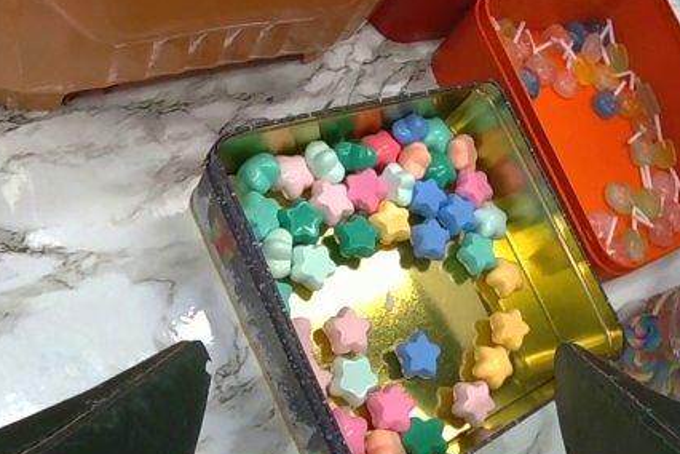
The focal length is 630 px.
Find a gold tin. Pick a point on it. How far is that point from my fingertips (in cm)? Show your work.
Where the fingertips would meet: at (376, 358), depth ≈ 14.9 cm
Gold tin: at (407, 294), depth ≈ 33.5 cm
Ahead = object depth - fingertip depth = 33.5 - 14.9 = 18.6 cm
Right of the fingertips ≈ 0.9 cm
Down from the fingertips ≈ -1.0 cm
Straight-line distance = √(ahead² + right² + down²) = √(18.6² + 0.9² + (-1.0)²) = 18.6 cm
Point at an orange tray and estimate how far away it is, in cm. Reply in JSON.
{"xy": [581, 147], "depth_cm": 44.4}
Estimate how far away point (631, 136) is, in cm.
46.6
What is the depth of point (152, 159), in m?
0.299
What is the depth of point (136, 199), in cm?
29.0
